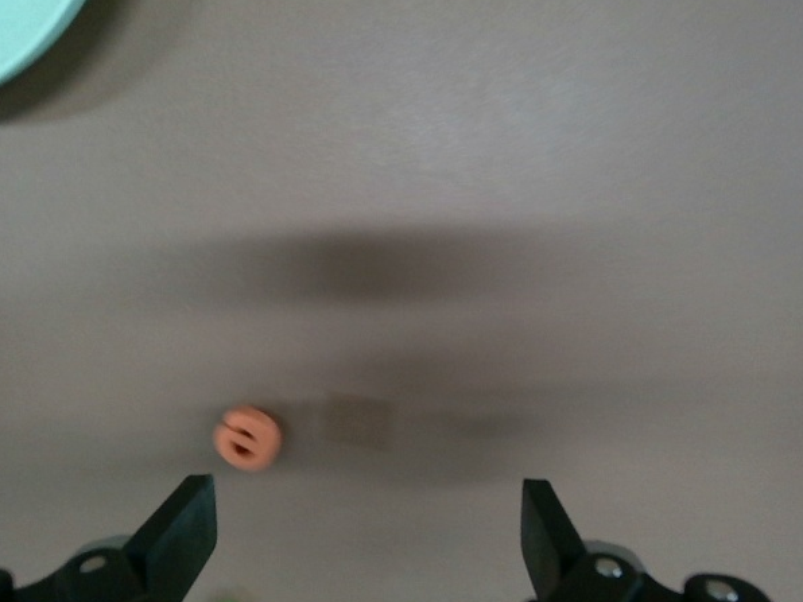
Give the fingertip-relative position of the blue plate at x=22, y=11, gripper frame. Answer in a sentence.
Relative to the gripper's fingertips, the blue plate is positioned 13.0 cm to the left, 16.2 cm up and 4.7 cm forward.
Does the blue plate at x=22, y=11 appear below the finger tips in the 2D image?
No.
